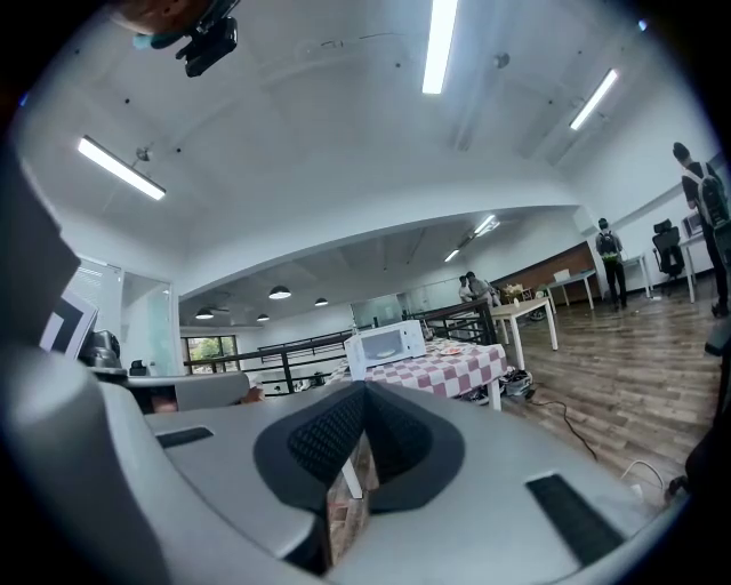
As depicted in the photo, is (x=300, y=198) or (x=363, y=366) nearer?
(x=363, y=366)

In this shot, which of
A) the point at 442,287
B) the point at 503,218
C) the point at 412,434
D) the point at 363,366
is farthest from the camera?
the point at 442,287

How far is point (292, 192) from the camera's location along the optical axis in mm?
2197

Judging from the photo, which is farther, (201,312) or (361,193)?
(201,312)

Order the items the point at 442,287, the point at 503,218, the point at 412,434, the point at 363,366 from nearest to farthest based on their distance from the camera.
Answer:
the point at 412,434, the point at 363,366, the point at 503,218, the point at 442,287

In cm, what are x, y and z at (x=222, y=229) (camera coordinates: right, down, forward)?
(-221.6, -105.5, 221.7)

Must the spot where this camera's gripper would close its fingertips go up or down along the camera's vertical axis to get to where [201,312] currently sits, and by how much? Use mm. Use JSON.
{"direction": "down", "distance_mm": 446}

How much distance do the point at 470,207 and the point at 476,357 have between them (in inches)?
86.34

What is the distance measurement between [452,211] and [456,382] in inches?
84.88

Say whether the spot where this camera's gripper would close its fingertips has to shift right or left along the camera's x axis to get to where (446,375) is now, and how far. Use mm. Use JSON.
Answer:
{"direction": "right", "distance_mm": 419}

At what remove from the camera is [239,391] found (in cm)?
12.8

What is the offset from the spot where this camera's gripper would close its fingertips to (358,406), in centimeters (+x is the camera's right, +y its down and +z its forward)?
(0.5, 1.4, -1.4)

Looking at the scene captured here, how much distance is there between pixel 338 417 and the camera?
0.251ft

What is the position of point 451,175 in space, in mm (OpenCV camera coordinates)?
(1372, -1805, 2112)

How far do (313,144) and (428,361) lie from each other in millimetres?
3064

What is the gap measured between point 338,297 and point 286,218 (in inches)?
146.12

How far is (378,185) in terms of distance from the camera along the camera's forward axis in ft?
7.08

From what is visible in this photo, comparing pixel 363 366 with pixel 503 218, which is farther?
pixel 503 218

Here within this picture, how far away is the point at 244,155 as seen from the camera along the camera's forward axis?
1.84 m

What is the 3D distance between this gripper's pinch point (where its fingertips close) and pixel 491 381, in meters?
1.02

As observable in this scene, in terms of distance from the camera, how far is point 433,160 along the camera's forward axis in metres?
2.16

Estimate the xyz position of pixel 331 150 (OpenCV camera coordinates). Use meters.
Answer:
(-0.436, -2.185, 2.129)

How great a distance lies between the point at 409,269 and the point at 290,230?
4.39 metres

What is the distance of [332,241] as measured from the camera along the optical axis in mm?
2109

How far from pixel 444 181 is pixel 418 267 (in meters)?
3.72

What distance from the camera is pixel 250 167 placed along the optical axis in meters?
2.01

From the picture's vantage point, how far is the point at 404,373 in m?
0.86
